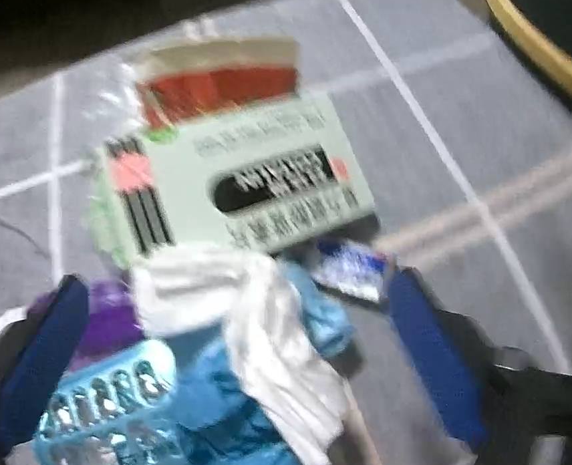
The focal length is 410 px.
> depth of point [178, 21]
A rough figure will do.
About 64 centimetres from the camera.
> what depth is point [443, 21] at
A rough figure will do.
30 centimetres, roughly.
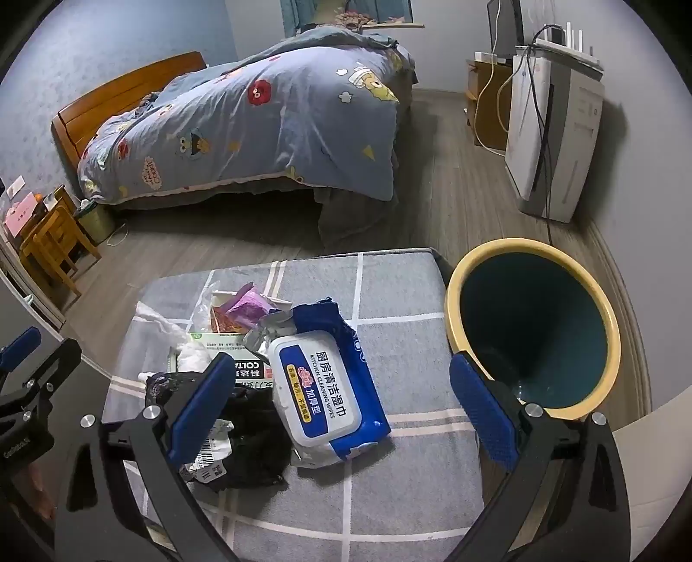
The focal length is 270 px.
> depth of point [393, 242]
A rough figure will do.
About 75 centimetres from the camera.
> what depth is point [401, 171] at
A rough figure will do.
103 centimetres, roughly.
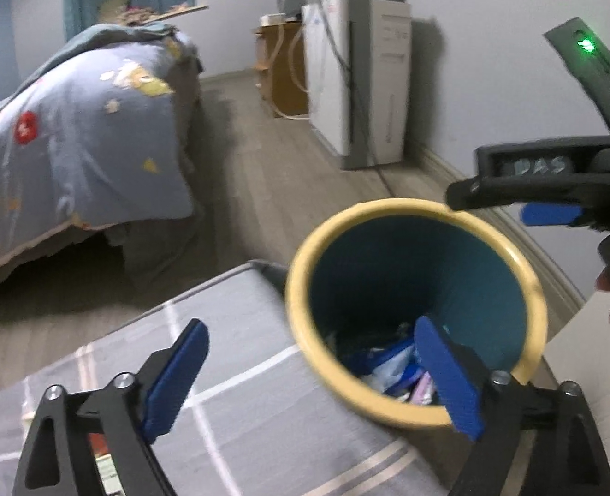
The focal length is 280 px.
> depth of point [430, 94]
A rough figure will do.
About 74 centimetres from the camera.
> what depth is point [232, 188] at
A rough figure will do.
88 centimetres, roughly.
